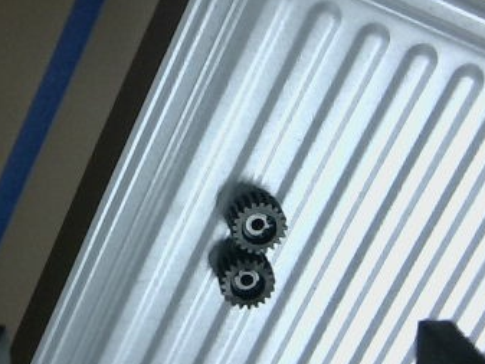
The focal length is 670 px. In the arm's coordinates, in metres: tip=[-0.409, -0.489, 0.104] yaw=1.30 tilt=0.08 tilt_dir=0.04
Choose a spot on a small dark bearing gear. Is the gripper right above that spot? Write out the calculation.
Small dark bearing gear: pixel (246, 274)
Spot straight below the gripper: (184, 205)
Gap right in the image: about 0.024 m
Gap up in the image: about -0.028 m
Image right, in the arm's axes = (cos(yaw), sin(yaw)) = (cos(1.30), sin(1.30)) = (0.267, 0.964)
Image up, in the arm's axes = (-sin(yaw), cos(yaw)) = (-0.964, 0.267)
Move = gap right * image right + gap up * image up = 0.024 * (0.267, 0.964) + (-0.028) * (-0.964, 0.267) = (0.033, 0.016) m
New position = tip + move = (-0.409, -0.489) + (0.033, 0.016) = (-0.376, -0.473) m
Length of the move = sqrt(0.033^2 + 0.016^2) = 0.037 m
Lined up (within 0.02 m)? 0.037 >= 0.02, so no
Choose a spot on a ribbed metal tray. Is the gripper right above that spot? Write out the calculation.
Ribbed metal tray: pixel (425, 120)
Spot straight below the gripper: (184, 205)
Gap right in the image: about 0.093 m
Gap up in the image: about 0.033 m
Image right, in the arm's axes = (cos(yaw), sin(yaw)) = (cos(1.30), sin(1.30)) = (0.267, 0.964)
Image up, in the arm's axes = (-sin(yaw), cos(yaw)) = (-0.964, 0.267)
Move = gap right * image right + gap up * image up = 0.093 * (0.267, 0.964) + 0.033 * (-0.964, 0.267) = (-0.007, 0.098) m
New position = tip + move = (-0.409, -0.489) + (-0.007, 0.098) = (-0.416, -0.391) m
Length of the move = sqrt((-0.007)^2 + 0.098^2) = 0.098 m
Lined up (within 0.02 m)? 0.098 >= 0.02, so no
